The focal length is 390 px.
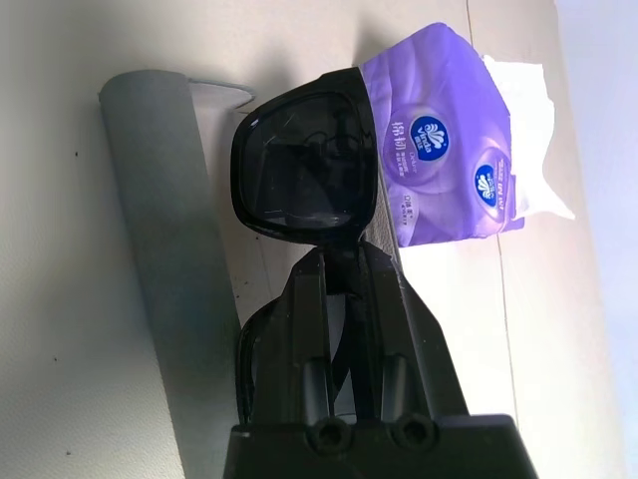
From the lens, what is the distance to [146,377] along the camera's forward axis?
0.440 feet

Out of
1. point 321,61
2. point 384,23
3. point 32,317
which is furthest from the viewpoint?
point 384,23

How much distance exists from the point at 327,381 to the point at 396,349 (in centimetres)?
1.6

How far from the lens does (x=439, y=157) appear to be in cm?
21.9

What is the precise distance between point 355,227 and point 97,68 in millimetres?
99

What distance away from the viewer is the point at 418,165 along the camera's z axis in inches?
8.93

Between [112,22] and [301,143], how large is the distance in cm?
7.8

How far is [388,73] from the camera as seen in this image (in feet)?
0.781

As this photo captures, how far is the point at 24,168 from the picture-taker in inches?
4.39

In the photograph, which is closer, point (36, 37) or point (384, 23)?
point (36, 37)

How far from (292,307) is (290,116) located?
0.226 ft

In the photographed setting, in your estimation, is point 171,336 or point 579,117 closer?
point 171,336

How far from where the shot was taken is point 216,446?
0.118m

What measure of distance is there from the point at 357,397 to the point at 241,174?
80mm

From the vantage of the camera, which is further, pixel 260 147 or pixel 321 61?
pixel 321 61

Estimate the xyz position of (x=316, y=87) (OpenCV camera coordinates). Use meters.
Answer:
(0.001, -0.051, 0.133)

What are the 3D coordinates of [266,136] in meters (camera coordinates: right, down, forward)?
(-0.016, -0.035, 0.134)

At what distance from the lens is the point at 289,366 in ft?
0.265

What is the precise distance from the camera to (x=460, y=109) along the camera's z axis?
211 mm

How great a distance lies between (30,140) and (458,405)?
131 millimetres

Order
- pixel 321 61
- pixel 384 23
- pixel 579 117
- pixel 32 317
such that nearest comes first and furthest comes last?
pixel 32 317 → pixel 321 61 → pixel 384 23 → pixel 579 117

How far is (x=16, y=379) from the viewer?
0.109 meters

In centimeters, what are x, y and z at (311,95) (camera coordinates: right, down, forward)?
(-0.1, -4.9, 13.3)
